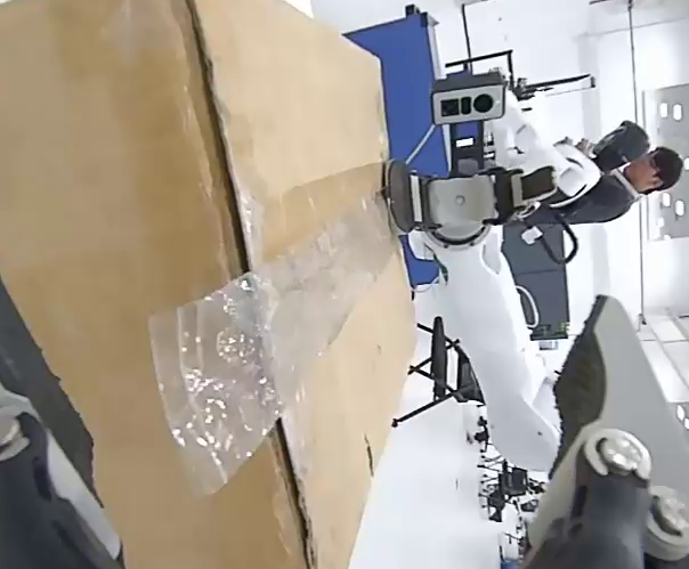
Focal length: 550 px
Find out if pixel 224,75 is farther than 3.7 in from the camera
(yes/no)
Yes.
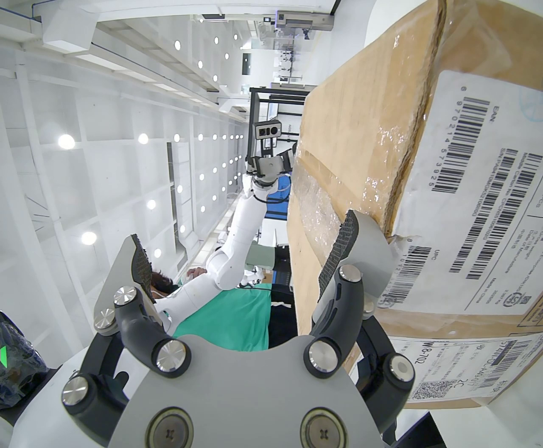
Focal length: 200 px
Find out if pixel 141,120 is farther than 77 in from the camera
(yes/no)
Yes.
